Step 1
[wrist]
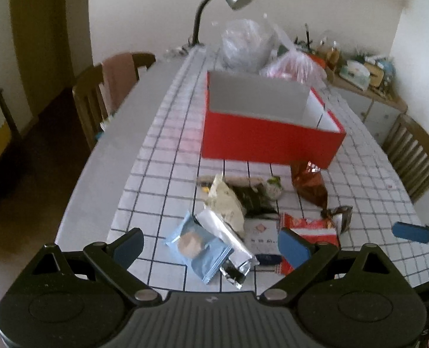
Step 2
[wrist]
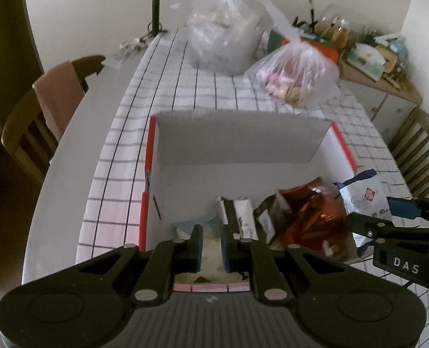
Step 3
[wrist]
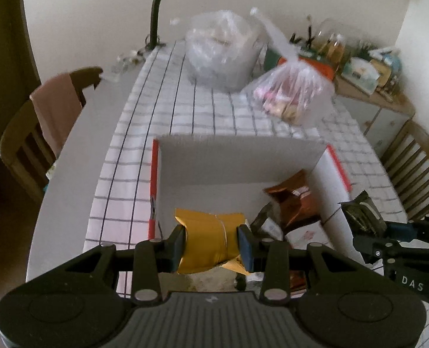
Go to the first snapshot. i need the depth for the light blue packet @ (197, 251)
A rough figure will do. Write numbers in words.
Two hundred sixty-nine millimetres.
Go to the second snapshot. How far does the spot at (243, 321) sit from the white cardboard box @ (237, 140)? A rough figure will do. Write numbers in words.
Three hundred two millimetres.
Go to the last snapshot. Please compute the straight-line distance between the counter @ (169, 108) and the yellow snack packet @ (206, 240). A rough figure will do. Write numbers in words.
Four hundred thirty-six millimetres.
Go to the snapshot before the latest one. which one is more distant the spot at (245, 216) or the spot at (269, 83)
The spot at (269, 83).
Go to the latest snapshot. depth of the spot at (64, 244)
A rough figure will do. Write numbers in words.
Two hundred seventy-seven millimetres.
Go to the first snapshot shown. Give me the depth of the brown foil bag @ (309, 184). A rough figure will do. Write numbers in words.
Three hundred fifty-three millimetres.
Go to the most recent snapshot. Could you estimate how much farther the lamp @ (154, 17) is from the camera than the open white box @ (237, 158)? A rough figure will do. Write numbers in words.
Two hundred thirty-three millimetres.
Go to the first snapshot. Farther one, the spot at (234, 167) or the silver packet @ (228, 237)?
The spot at (234, 167).
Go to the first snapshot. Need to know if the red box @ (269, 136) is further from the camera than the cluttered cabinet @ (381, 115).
No.
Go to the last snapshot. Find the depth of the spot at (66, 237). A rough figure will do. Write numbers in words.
Two hundred eighty-five millimetres.
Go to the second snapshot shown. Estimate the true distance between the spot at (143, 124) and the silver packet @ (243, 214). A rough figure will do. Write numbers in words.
Two hundred sixty-five millimetres.
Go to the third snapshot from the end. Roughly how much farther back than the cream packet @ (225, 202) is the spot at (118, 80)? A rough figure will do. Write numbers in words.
Five hundred eighteen millimetres.
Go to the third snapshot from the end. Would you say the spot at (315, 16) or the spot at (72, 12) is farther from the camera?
The spot at (72, 12).
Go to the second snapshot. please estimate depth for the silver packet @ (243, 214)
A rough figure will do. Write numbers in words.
Two hundred ninety-nine millimetres.
